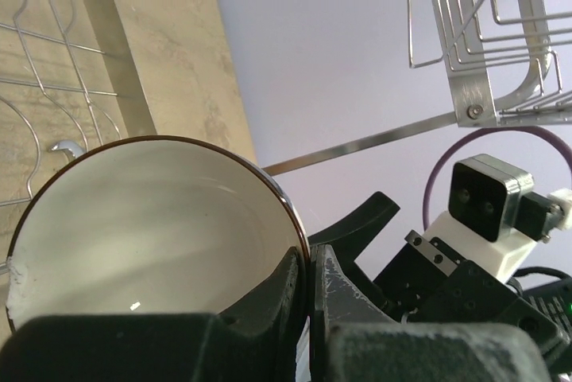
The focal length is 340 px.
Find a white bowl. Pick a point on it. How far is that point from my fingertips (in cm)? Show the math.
Where the fingertips would meet: at (312, 252), depth ≈ 14.8 cm
White bowl: at (160, 226), depth ≈ 14.9 cm
Forward = object depth - fingertip depth = 14.9 - 14.8 = 0.1 cm
Right of the fingertips ≈ -6.7 cm
Down from the fingertips ≈ -1.1 cm
Total distance = √(forward² + right² + down²) = √(0.1² + (-6.7)² + (-1.1)²) = 6.8 cm
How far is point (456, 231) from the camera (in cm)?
22.0
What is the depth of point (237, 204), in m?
0.14
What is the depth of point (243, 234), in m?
0.15
